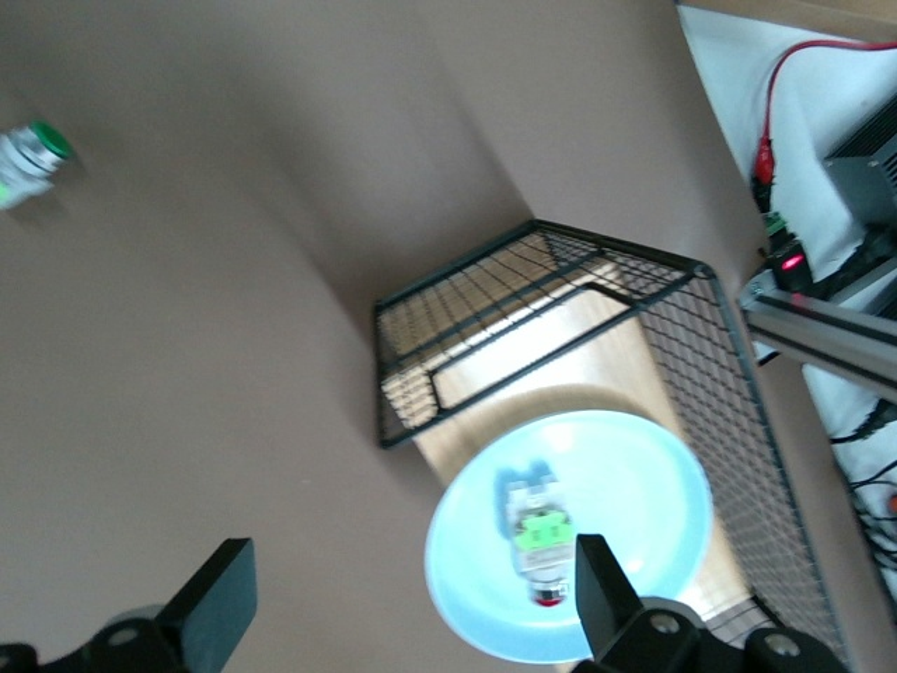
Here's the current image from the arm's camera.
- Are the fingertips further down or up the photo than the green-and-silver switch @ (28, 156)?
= down
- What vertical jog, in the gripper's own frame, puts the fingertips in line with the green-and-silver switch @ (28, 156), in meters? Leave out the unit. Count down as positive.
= -0.171
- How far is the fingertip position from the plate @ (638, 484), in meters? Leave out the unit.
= 0.234
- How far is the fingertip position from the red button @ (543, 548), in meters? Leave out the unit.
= 0.190
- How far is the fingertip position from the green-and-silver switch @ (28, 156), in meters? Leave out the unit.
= 0.394
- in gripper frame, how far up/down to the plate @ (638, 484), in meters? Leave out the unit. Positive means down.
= 0.047
